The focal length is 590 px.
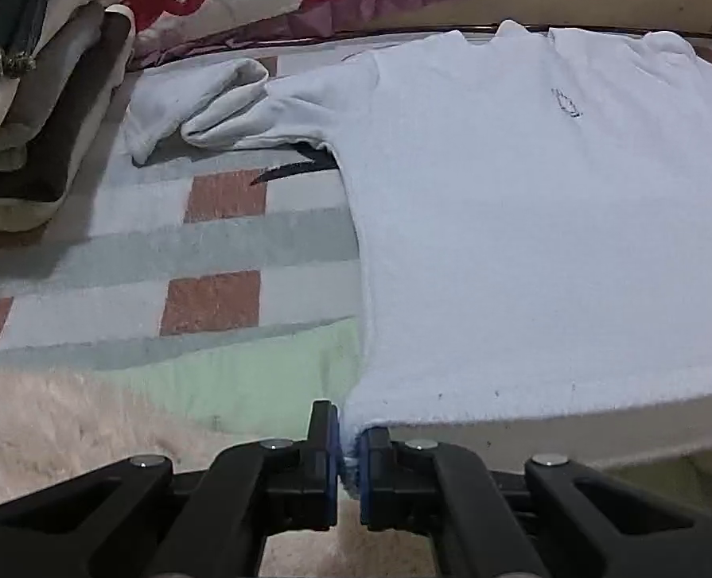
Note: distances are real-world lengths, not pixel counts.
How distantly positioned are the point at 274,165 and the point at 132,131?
156 millimetres

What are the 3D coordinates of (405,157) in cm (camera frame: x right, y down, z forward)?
(4.2, -11.1, 49.4)

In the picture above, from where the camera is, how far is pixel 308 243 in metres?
0.443

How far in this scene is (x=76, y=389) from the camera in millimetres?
196

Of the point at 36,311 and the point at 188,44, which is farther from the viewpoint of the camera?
the point at 188,44

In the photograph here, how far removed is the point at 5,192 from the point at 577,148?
49.2cm

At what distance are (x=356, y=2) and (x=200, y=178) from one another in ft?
1.176

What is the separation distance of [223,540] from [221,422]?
9.12 inches

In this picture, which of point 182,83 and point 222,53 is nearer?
point 182,83

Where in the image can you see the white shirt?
(558, 234)

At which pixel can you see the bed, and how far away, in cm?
(208, 242), 45.3 cm

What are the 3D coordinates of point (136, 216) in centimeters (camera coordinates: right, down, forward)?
(-18.6, -6.2, 48.4)

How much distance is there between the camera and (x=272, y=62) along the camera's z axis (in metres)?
0.687

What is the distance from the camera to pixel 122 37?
63.1 cm

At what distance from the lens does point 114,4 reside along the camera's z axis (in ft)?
2.219

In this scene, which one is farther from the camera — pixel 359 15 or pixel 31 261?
pixel 359 15

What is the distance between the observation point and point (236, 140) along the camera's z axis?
0.548m

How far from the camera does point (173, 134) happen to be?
57.5cm

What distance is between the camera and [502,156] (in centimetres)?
49.1
